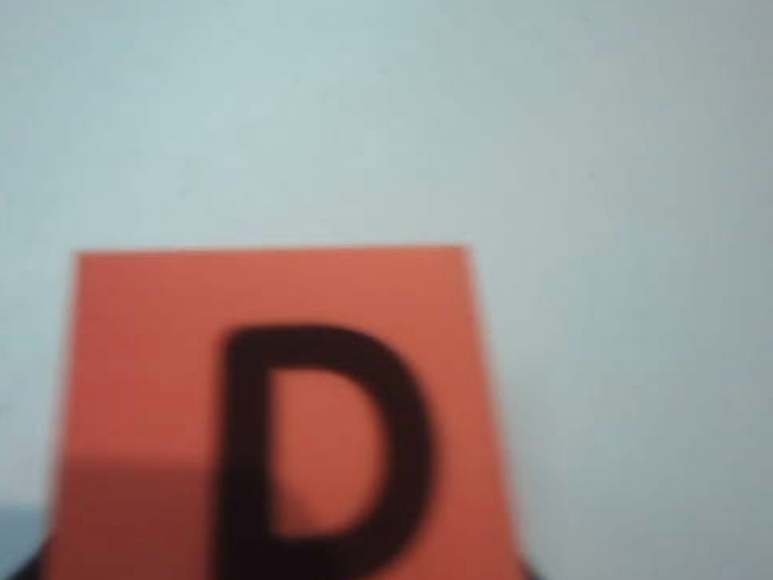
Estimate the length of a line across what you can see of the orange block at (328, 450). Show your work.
Real size ≈ 4.8 cm
Edges: (63, 450), (497, 450)
Size in pixels = 497 − 63 = 434 px
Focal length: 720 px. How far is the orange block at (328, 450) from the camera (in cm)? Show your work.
Depth = focal length × real size / size in pixels = 720 × 4.8 / 434 = 8.0 cm
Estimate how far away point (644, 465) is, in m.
0.14
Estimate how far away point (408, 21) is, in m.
0.19
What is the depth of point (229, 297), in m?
0.09
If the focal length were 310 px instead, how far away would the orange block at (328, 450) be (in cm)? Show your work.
Depth = focal length × real size / size in pixels = 310 × 4.8 / 434 = 3.4 cm
